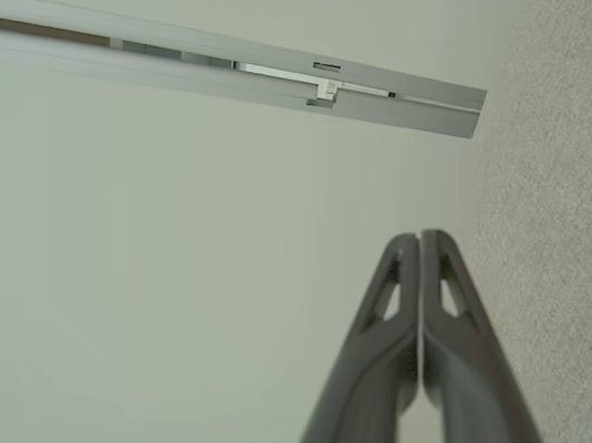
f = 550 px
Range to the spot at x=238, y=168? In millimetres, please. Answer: approximately 811 mm
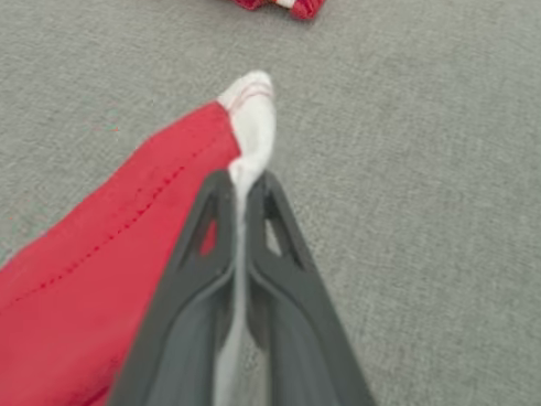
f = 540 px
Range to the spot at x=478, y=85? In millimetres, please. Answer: approximately 251 mm
